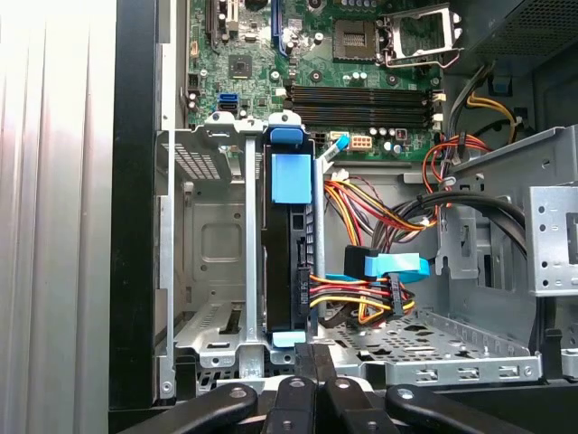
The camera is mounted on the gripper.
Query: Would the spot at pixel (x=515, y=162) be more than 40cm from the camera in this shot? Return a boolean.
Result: False
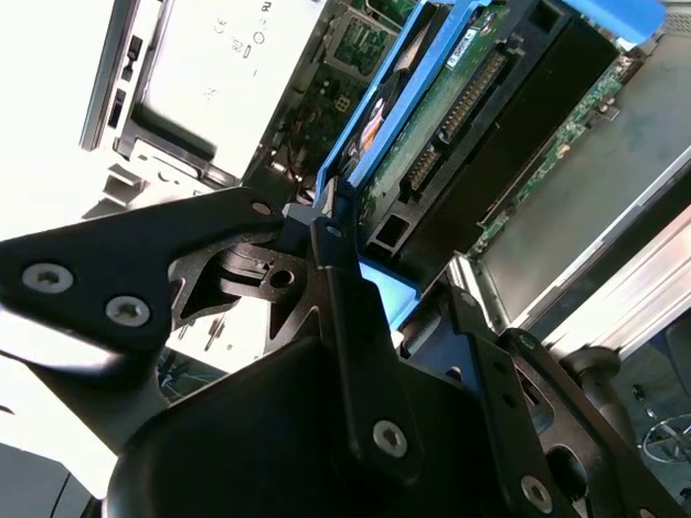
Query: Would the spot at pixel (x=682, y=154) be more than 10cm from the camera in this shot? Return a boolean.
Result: True
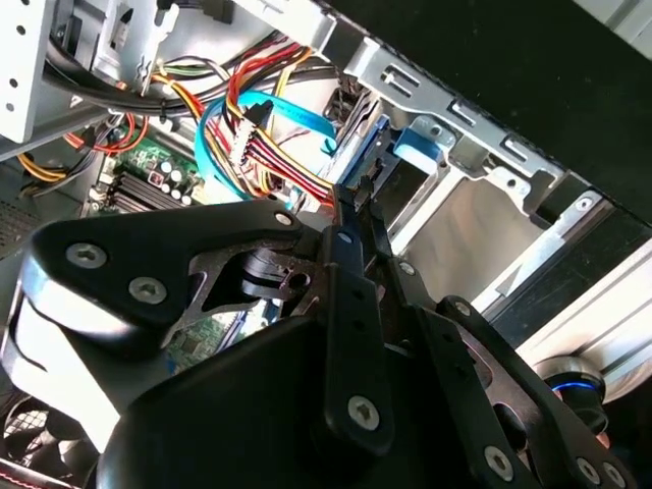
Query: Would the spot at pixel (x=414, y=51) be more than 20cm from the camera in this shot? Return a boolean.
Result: False
